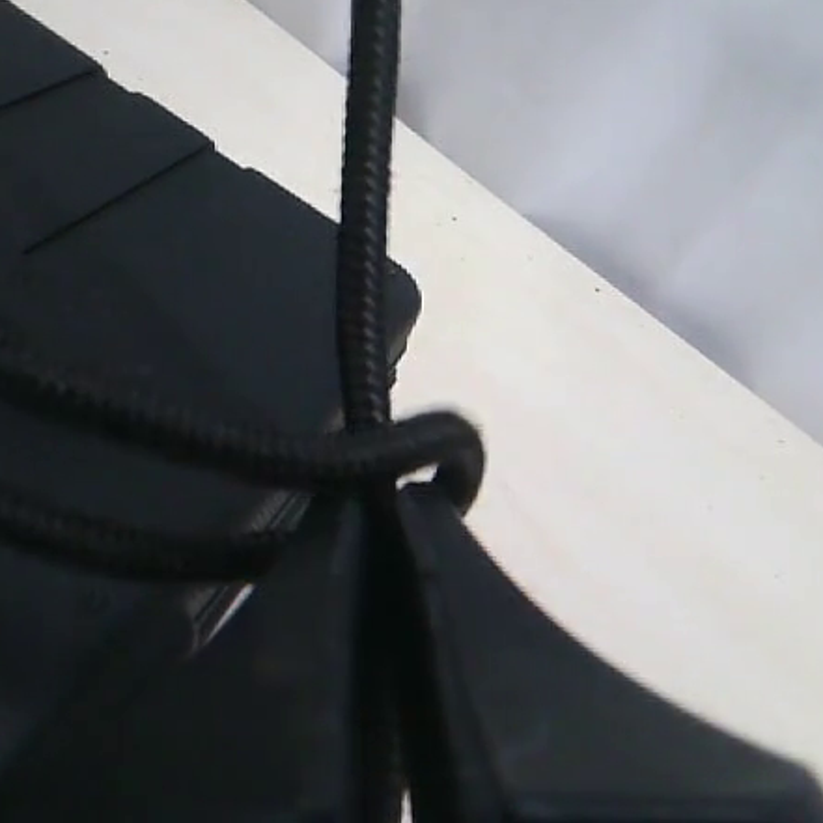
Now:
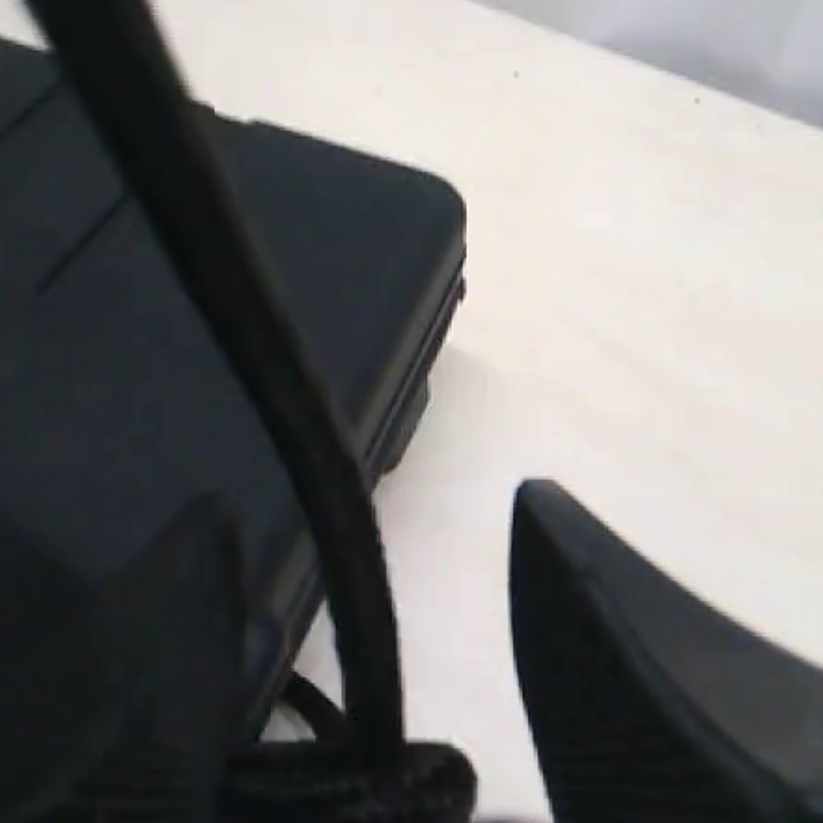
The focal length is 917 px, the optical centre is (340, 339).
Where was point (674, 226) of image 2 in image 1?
[562, 385]
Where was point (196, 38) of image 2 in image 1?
[177, 87]
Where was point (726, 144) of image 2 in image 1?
[614, 331]
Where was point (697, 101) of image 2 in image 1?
[595, 288]
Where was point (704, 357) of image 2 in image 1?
[570, 503]
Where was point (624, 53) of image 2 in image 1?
[543, 229]
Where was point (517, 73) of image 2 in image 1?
[454, 215]
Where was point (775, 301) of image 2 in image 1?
[633, 473]
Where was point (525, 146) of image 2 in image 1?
[450, 278]
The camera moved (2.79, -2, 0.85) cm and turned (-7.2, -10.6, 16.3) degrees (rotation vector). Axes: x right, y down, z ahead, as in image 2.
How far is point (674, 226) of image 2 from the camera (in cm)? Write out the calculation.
Match in image 1: (562, 385)
Lens distortion: small
Corrected for the turn = (562, 385) rotated by (7.2, 10.6, -16.3) degrees = (740, 176)
Disparity in x = 740 − 674 = 66 px
Pixels from centre = 740 − 340 = 400 px
Depth = (focal length × move right − pixels from centre × move ahead) / disparity = (917 × 2.79 − 400 × 0.85) / 66 = (2558.43 − 340) / 66 = 2218.43 / 66 = 33.6 cm
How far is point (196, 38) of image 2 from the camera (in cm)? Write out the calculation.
Match in image 1: (177, 87)
Lens distortion: small
Corrected for the turn = (177, 87) rotated by (7.2, 10.6, -16.3) degrees = (262, 1)
Disparity in x = 262 − 196 = 66 px
Pixels from centre = 262 − 340 = -78 px
Depth = (focal length × move right − pixels from centre × move ahead) / disparity = (917 × 2.79 − (-78) × 0.85) / 66 = (2558.43 − (-66.3)) / 66 = 2624.73 / 66 = 39.8 cm
